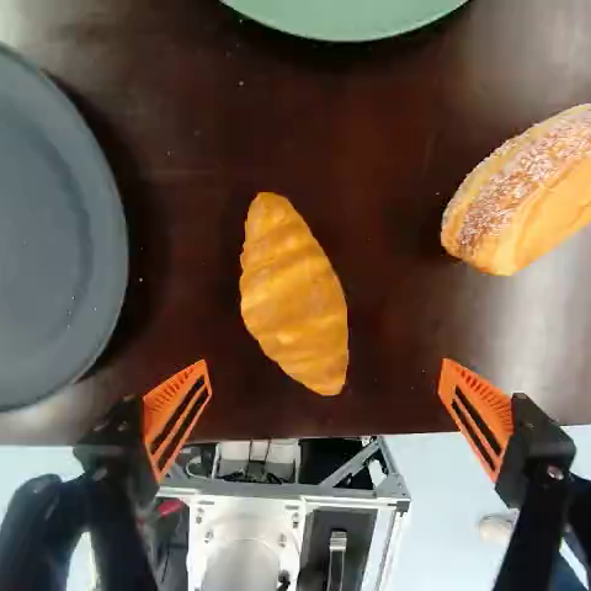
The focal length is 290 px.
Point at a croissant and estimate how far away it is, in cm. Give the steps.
Position in the image: (294, 297)
Opposite edges: (287, 199), (297, 380)
Span in the image = √((297 - 287)² + (380 - 199)²) = 181 px
Actual span ≈ 11.8 cm
Distance from the camera = focal length · actual span / span in the image = 290 · 11.8 / 181 = 18.9 cm
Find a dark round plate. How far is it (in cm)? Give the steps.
Position in the image: (11, 222)
Opposite edges: (24, 59), (24, 406)
Span in the image = 406 - 59 = 347 px
Actual span ≈ 22.9 cm
Distance from the camera = focal length · actual span / span in the image = 290 · 22.9 / 347 = 19.1 cm
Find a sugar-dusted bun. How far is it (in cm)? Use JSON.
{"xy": [558, 185], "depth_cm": 15.6}
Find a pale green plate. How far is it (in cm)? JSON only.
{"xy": [344, 16], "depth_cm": 17.5}
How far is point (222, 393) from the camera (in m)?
0.232
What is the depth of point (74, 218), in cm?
19.4
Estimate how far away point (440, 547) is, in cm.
130.9
